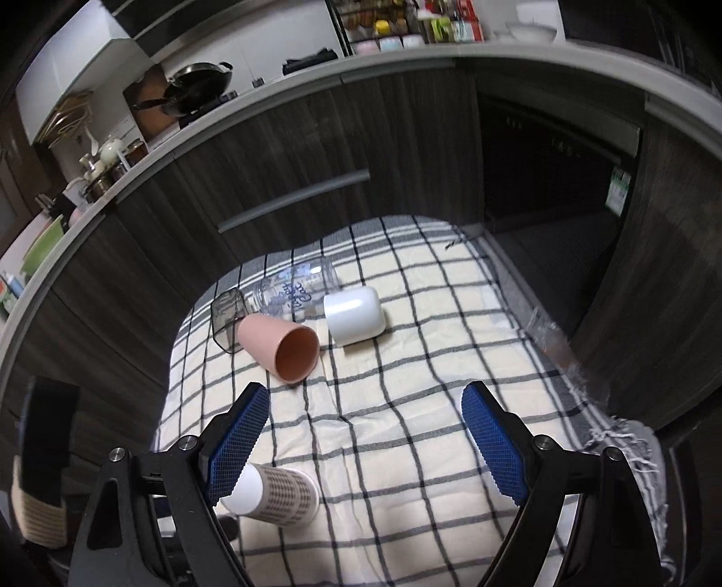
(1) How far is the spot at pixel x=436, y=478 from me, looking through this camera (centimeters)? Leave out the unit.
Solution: 23.2
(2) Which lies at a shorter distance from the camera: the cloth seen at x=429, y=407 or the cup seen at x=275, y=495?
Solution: cup
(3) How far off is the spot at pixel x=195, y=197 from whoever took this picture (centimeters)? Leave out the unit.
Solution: 78.3
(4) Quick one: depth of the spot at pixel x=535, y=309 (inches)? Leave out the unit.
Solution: 29.5
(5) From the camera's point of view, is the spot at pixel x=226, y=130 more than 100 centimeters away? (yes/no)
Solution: No.
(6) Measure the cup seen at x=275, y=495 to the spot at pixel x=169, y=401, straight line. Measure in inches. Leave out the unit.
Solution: 12.5
